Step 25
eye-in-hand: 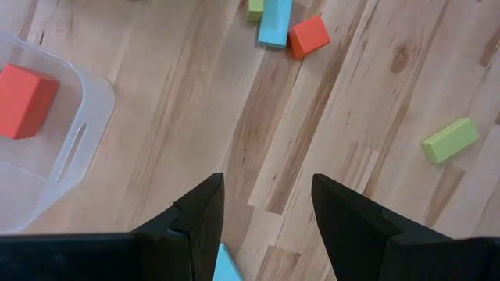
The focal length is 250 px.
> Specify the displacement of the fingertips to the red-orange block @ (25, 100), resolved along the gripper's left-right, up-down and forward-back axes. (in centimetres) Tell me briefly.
Travel 21.0 cm left, 1.5 cm up and 12.3 cm forward.
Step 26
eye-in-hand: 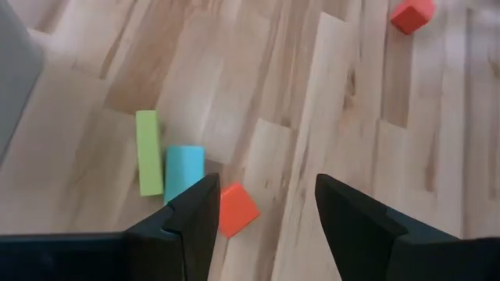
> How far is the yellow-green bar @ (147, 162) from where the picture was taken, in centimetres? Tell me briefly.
Depth: 17.9 cm.
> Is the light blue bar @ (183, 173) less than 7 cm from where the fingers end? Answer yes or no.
no
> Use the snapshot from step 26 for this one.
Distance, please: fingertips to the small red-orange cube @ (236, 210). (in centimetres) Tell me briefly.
The fingertips are 8.8 cm from the small red-orange cube @ (236, 210).
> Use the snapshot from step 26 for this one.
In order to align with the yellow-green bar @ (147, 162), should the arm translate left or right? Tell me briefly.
It's left for the yellow-green bar @ (147, 162).
